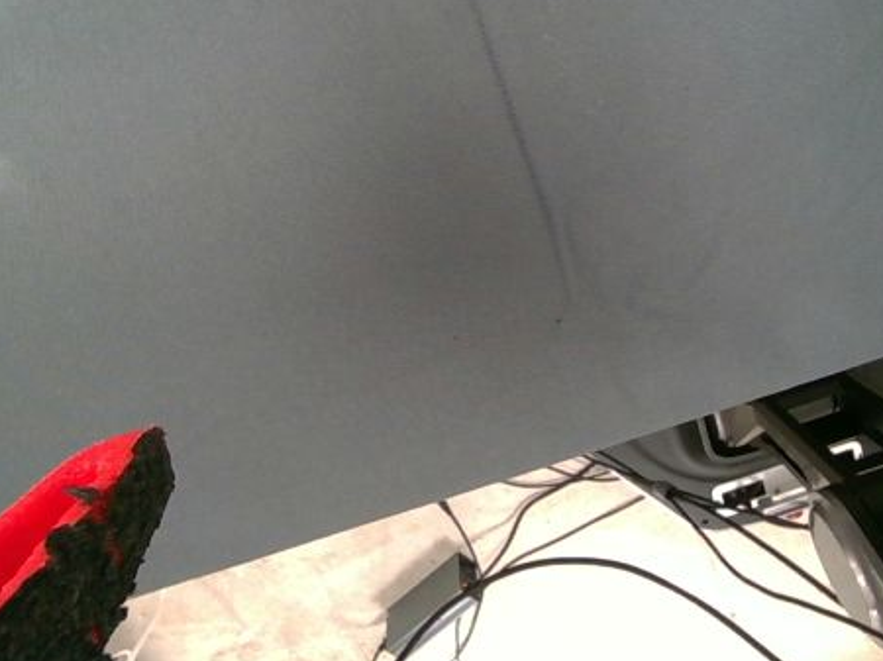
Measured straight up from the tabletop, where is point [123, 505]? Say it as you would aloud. twenty centimetres
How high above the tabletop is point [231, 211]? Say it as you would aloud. zero centimetres
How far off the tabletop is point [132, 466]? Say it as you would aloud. nineteen centimetres
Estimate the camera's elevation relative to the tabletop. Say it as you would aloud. twenty-seven centimetres
